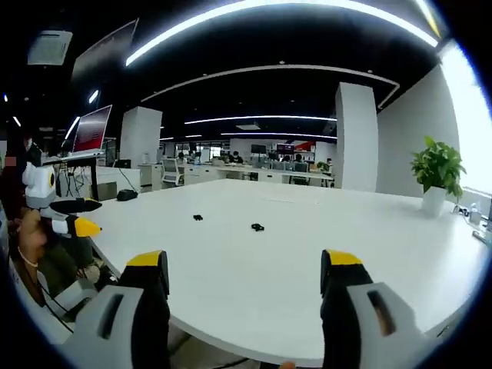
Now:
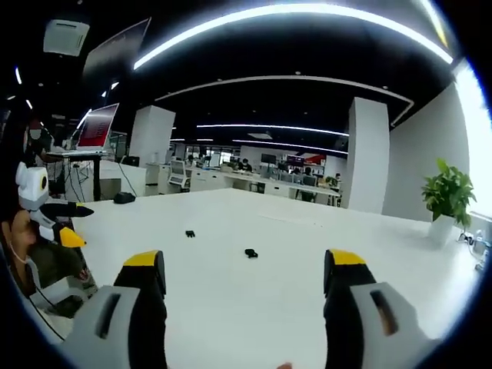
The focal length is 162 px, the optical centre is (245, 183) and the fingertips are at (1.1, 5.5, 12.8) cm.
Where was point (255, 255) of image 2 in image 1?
[261, 228]
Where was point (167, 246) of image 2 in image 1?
[174, 234]
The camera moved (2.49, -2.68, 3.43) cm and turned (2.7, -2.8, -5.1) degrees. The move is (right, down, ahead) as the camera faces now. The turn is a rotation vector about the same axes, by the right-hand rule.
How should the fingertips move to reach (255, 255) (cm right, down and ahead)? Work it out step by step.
In image 1: (261, 228)
Lens distortion: too large to triangulate
Estimated depth ≈ 31.5 cm
Right of the camera ≈ 2.0 cm
Down from the camera ≈ 14.9 cm
From the fingertips = (right, down, depth) − fingertips = (2.0, 14.9, 31.5) − (1.1, 5.5, 12.8) = (0.9, 9.4, 18.7) cm
Between the fingers? no
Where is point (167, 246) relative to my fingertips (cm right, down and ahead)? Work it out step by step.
In image 1: (174, 234)
Lens distortion: too large to triangulate
Estimated depth ≈ 29.7 cm
Right of the camera ≈ -16.6 cm
Down from the camera ≈ 13.3 cm
From the fingertips = (right, down, depth) − fingertips = (-16.6, 13.3, 29.7) − (1.1, 5.5, 12.8) = (-17.7, 7.8, 16.9) cm
Between the fingers? no
